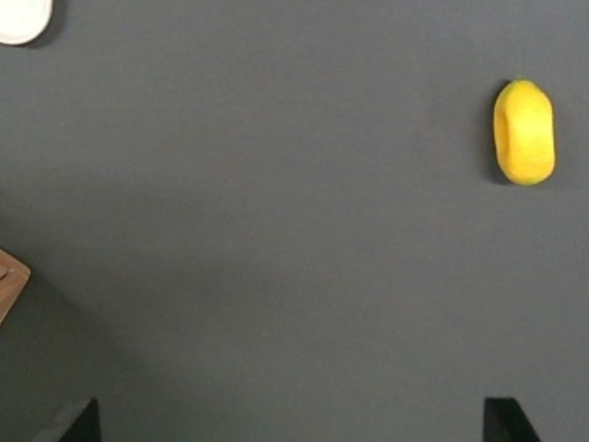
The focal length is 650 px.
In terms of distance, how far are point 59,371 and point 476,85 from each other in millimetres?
466

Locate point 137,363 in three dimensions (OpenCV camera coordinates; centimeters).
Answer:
(-14.7, 13.4, 62.8)

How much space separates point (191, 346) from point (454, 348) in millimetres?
245

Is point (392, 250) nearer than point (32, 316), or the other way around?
point (392, 250)

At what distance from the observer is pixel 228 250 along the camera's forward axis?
0.588 meters

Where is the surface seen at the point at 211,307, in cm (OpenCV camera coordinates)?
(-7.5, 7.9, 60.6)

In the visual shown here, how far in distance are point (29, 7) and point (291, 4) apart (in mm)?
214

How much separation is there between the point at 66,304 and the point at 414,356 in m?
0.326

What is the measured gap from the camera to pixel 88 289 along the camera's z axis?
60.7cm

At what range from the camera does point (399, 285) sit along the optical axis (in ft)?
1.933

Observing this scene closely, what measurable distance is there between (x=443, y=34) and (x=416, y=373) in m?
0.311

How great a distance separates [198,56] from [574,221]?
0.355m

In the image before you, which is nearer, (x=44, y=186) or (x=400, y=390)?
(x=44, y=186)

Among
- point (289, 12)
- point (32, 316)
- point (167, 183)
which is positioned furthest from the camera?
point (32, 316)

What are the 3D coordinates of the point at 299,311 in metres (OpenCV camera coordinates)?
(0.005, 0.082, 0.602)

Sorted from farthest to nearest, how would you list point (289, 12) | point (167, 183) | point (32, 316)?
point (32, 316) > point (167, 183) > point (289, 12)

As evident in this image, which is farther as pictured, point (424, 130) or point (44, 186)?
point (44, 186)

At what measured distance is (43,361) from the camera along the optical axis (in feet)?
2.077

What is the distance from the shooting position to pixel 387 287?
59.0 cm

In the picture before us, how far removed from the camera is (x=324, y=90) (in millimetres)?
540

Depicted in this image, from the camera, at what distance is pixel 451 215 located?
0.566 m

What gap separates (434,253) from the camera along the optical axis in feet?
1.896

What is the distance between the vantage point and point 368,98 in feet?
1.770
